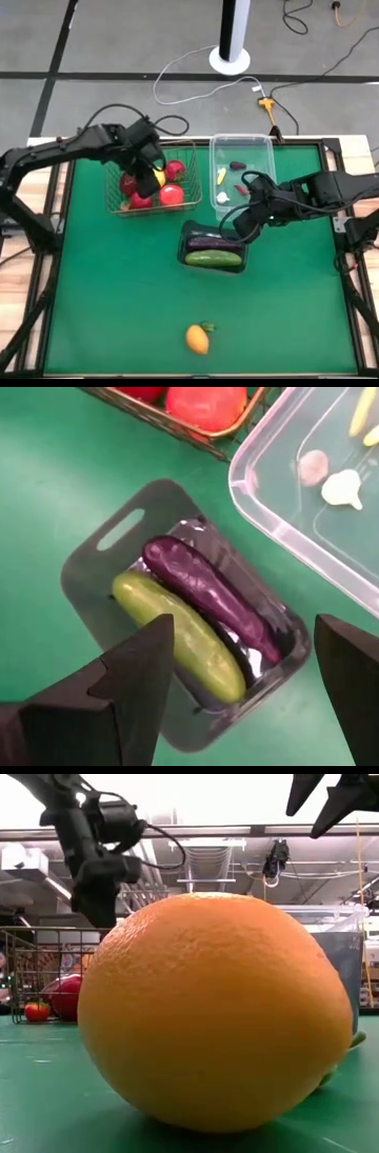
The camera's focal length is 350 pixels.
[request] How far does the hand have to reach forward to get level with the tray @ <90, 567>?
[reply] To be level with the tray @ <90, 567>, the gripper must still advance 0.212m.
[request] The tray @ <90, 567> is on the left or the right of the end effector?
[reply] To grasp the tray @ <90, 567>, the jaws have to slide left.
